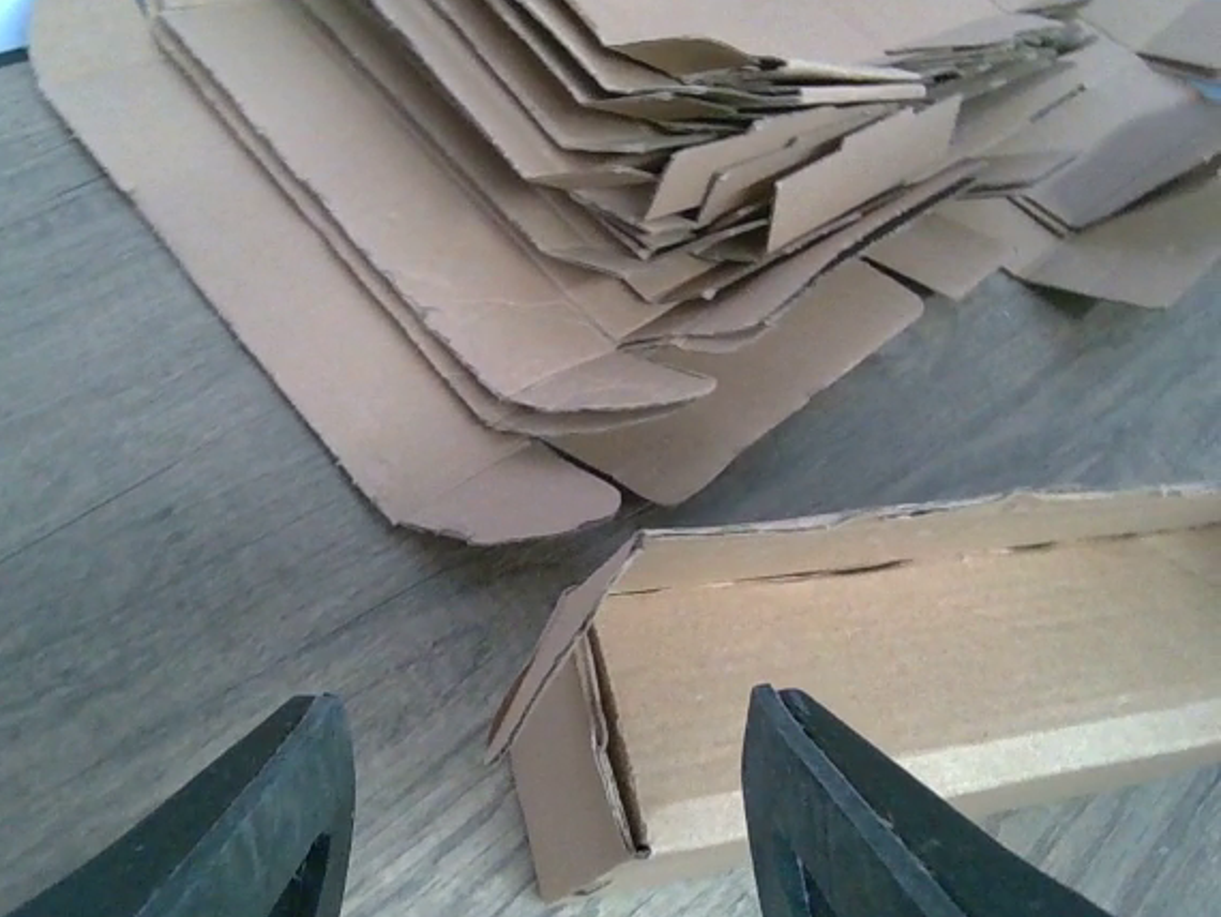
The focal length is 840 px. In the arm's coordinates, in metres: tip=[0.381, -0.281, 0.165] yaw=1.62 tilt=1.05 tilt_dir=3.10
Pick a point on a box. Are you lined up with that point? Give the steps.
Box: at (1018, 643)
Going straight down, the gripper lands at: (458, 900)
Offset right in the picture ≈ 0.111 m
Offset up in the picture ≈ 0.040 m
Picture right, in the arm's axes = (cos(yaw), sin(yaw)) = (cos(1.62), sin(1.62)) = (-0.049, 0.999)
Picture up, in the arm's axes = (-sin(yaw), cos(yaw)) = (-0.999, -0.049)
Move = offset right × picture right + offset up × picture up = 0.111 × (-0.049, 0.999) + 0.040 × (-0.999, -0.049) = (-0.045, 0.109) m
Target = tip + move = (0.381, -0.281) + (-0.045, 0.109) = (0.336, -0.172) m
Distance to move = √((-0.045)² + 0.109²) = 0.118 m
Lined up (within 0.02 m)? 0.118 ≥ 0.02, so no
